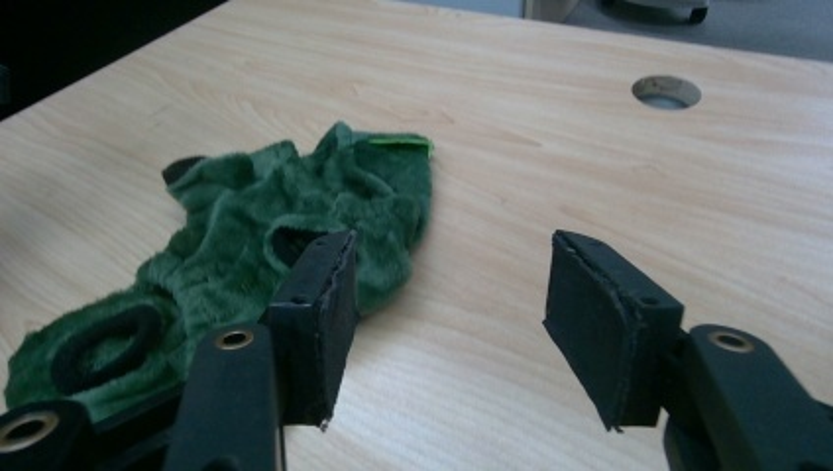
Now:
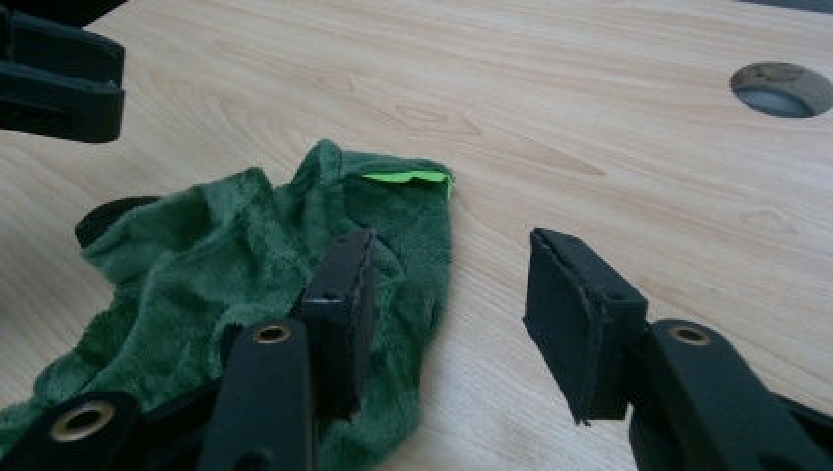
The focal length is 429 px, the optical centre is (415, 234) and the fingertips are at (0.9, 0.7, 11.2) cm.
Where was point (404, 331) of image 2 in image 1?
[400, 221]
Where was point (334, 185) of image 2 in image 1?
[347, 149]
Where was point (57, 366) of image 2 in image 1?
[155, 258]
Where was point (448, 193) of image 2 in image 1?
[429, 155]
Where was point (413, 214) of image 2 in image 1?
[405, 164]
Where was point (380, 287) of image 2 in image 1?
[383, 201]
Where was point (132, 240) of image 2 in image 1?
[204, 180]
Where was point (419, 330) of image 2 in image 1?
[410, 223]
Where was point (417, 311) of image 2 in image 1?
[408, 213]
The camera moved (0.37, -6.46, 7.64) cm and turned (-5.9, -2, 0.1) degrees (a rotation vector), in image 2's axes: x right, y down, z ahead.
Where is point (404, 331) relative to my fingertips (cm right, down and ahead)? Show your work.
In image 1: (400, 221)
Lens distortion: small
With the camera's turn undone = (400, 221) rotated by (5.9, 2, -0.1) degrees = (415, 177)
Parallax in y = 177 − 331 = -154 px
Pixels from centre = 177 − 234 = -57 px
Depth = (focal length × move down − pixels from centre × move ahead) ÷ parallax = (429 × (-6.46) − (-57) × 7.64) ÷ (-154) = (-2771.34 − (-435.48)) ÷ (-154) = -2335.86 ÷ (-154) = 15.2 cm
Right of the camera = (x − centre x) × depth ÷ focal length = (404 − 415) × 15.2 ÷ 429 = -0.4 cm
Down from the camera = (y − centre y) × depth ÷ focal length = (331 − 234) × 15.2 ÷ 429 = 3.4 cm
From the fingertips = (right, down, depth) − fingertips = (-0.4, 3.4, 15.2) − (0.9, 0.7, 11.2) = (-1.3, 2.7, 4.0) cm
Would closing now pinch that exact spot? no
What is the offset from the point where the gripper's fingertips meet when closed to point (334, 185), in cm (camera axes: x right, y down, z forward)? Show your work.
In image 1: (347, 149)
Lens distortion: small
With the camera's turn undone = (347, 149) rotated by (5.9, 2, -0.1) degrees = (361, 103)
Parallax in y = 103 − 185 = -82 px
Pixels from centre = 103 − 234 = -131 px
Depth = (focal length × move down − pixels from centre × move ahead) ÷ parallax = (429 × (-6.46) − (-131) × 7.64) ÷ (-82) = (-2771.34 − (-1000.84)) ÷ (-82) = -1770.5 ÷ (-82) = 21.6 cm
Right of the camera = (x − centre x) × depth ÷ focal length = (334 − 415) × 21.6 ÷ 429 = -4.1 cm
Down from the camera = (y − centre y) × depth ÷ focal length = (185 − 234) × 21.6 ÷ 429 = -2.5 cm
From the fingertips = (right, down, depth) − fingertips = (-4.1, -2.5, 21.6) − (0.9, 0.7, 11.2) = (-5.0, -3.2, 10.4) cm
Would closing now pinch that exact spot? no
